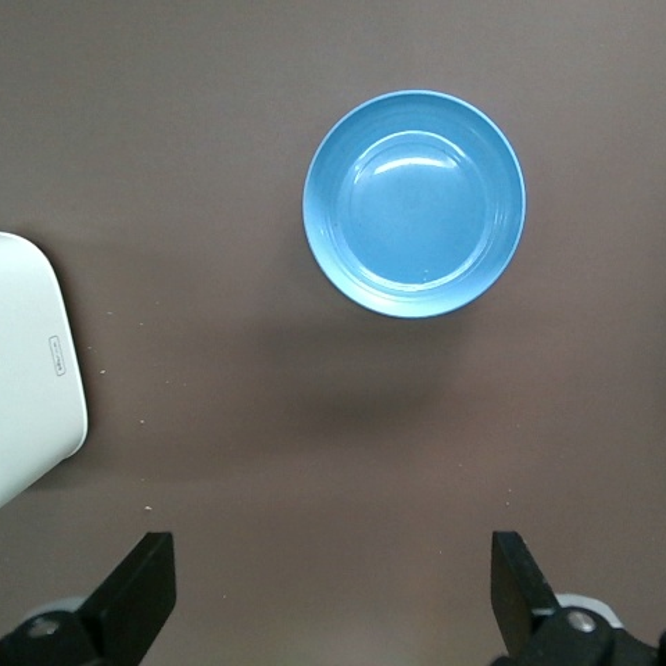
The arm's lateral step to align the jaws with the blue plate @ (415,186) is five centimetres to the right.
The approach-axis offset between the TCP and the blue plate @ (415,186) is thirty-five centimetres.
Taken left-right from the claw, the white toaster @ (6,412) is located twenty-eight centimetres to the left.
